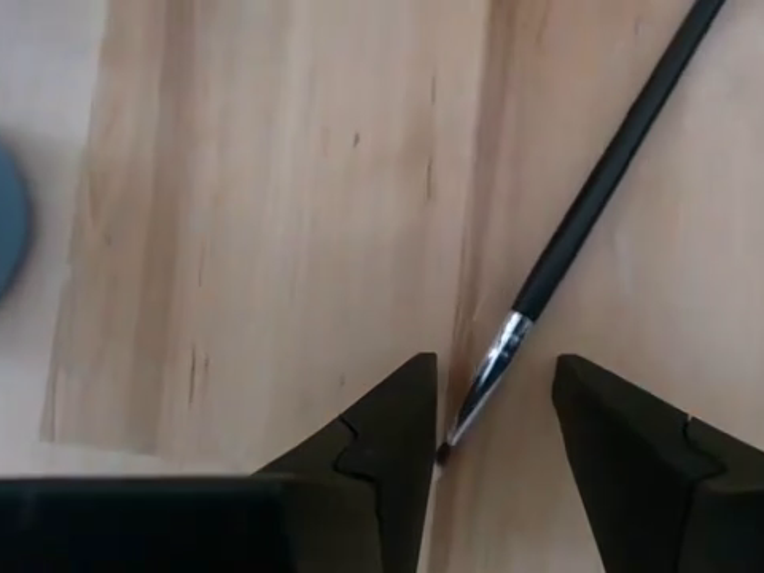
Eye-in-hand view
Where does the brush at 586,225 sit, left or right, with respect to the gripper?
right
